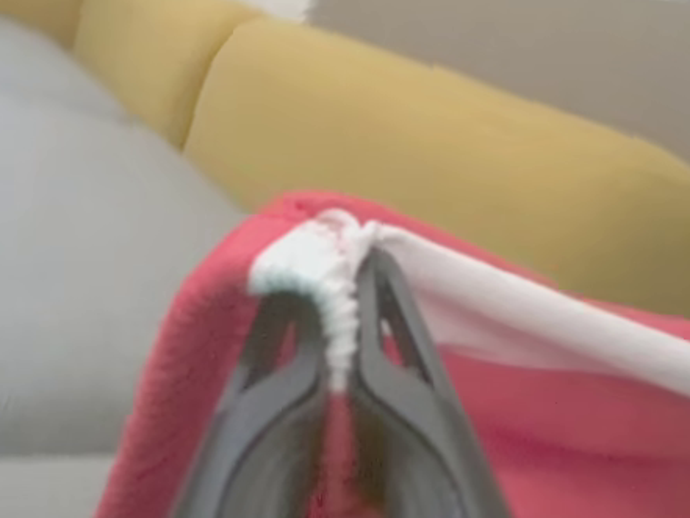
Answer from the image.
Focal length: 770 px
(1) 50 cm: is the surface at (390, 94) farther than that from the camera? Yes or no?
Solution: Yes
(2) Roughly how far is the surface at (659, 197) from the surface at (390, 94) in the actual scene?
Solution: 45.4 cm
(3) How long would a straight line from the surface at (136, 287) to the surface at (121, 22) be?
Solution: 167.2 cm
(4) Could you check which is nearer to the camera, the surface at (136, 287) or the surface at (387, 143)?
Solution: The surface at (136, 287)
